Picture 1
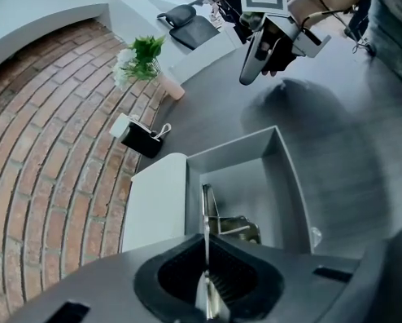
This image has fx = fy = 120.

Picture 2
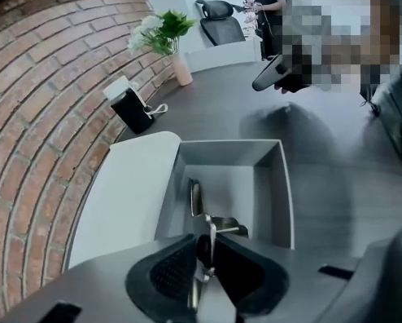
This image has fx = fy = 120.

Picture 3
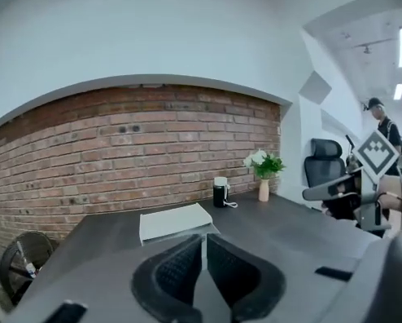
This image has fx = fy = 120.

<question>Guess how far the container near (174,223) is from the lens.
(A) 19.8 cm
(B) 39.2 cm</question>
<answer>B</answer>
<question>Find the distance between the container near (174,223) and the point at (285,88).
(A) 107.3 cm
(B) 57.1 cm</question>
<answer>A</answer>
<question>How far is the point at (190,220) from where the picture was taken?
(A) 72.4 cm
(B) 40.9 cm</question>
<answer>B</answer>
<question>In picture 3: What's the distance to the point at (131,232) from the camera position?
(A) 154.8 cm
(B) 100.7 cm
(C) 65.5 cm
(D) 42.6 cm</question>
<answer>D</answer>
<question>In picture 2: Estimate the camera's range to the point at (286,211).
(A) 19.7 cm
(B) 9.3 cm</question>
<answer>B</answer>
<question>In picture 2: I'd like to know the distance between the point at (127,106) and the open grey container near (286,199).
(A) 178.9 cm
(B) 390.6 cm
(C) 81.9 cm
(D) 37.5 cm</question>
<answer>D</answer>
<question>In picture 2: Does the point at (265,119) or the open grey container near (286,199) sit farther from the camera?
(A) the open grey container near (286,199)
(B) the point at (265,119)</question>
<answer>B</answer>
